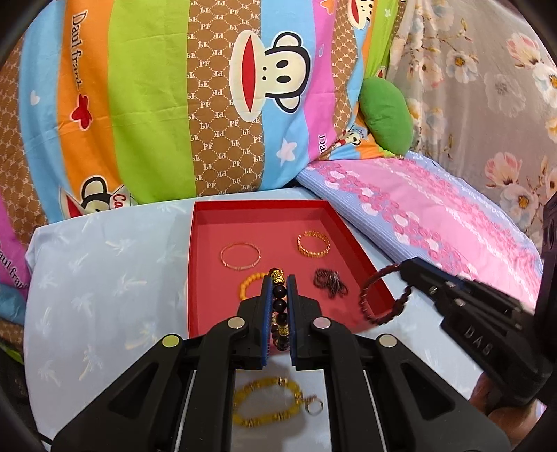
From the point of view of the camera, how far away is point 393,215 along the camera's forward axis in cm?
41.5

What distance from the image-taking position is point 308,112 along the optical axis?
0.459 metres

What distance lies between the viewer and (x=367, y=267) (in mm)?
286

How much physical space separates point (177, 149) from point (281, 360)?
1.183 feet

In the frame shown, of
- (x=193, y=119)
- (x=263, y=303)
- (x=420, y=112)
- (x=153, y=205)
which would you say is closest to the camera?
(x=263, y=303)

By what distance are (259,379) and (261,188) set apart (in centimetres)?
37.5

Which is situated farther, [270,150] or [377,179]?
[377,179]

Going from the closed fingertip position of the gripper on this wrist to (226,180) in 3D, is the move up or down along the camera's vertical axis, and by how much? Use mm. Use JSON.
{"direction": "up", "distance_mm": 123}

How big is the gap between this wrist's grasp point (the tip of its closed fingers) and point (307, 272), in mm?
194

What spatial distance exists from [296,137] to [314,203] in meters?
0.170

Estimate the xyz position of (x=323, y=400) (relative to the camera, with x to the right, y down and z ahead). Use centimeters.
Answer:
(4.9, 19.0, 17.1)

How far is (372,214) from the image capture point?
15.88 inches

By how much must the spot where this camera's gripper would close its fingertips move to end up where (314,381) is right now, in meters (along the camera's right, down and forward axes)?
(0.040, 0.139, 0.060)

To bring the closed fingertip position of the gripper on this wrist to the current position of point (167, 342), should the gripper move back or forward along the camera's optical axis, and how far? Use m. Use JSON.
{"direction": "back", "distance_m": 0.074}

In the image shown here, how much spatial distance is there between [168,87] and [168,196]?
7.98 inches

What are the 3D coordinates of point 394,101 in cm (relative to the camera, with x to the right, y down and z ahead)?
(46.8, -50.4, 66.4)

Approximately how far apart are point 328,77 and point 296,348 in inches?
23.68

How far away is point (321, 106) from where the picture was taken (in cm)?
47.8

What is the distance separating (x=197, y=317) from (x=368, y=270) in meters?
0.238

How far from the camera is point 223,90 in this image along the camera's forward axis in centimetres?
30.9

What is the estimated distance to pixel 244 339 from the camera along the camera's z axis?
0.223 ft

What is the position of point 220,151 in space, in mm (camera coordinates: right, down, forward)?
(-107, -136, 365)

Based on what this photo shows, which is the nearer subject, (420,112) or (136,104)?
(136,104)

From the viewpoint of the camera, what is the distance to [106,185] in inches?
11.69

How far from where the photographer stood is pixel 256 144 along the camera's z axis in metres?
0.397

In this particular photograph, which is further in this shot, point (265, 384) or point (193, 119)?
point (193, 119)

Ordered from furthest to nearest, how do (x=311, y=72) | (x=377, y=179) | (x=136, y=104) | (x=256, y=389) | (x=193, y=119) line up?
(x=377, y=179) → (x=311, y=72) → (x=193, y=119) → (x=136, y=104) → (x=256, y=389)
